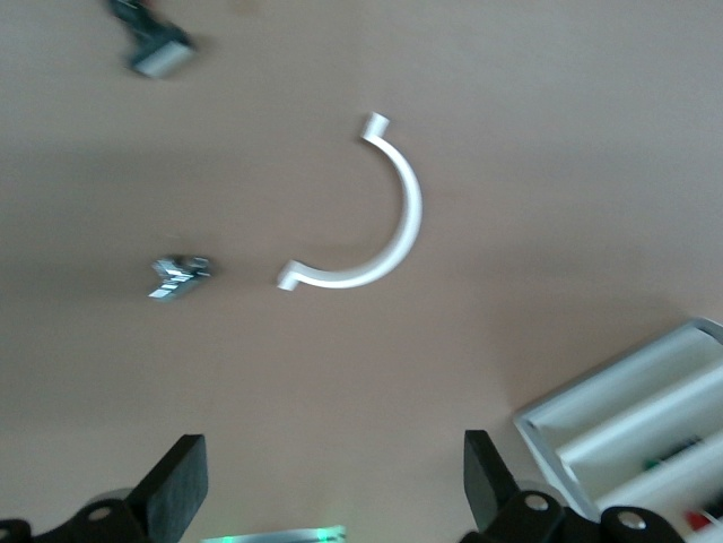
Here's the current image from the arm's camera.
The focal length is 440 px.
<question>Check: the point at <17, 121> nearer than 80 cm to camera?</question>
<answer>Yes.</answer>
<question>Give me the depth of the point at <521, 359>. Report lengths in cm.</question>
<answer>55.4 cm.</answer>
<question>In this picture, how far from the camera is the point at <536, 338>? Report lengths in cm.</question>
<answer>54.5 cm.</answer>
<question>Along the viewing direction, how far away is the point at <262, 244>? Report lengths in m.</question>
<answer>0.446 m.</answer>
